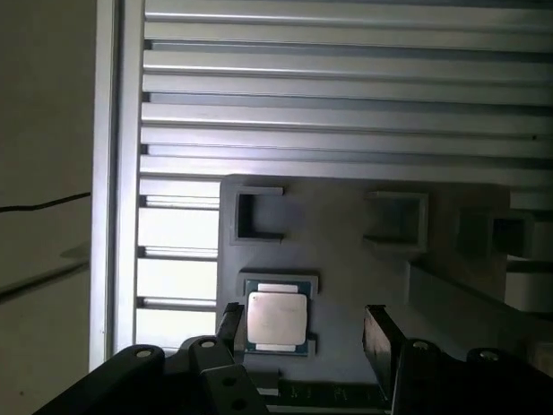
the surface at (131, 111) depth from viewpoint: 27cm
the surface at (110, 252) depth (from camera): 28cm
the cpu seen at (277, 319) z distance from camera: 25cm
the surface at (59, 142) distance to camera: 112cm
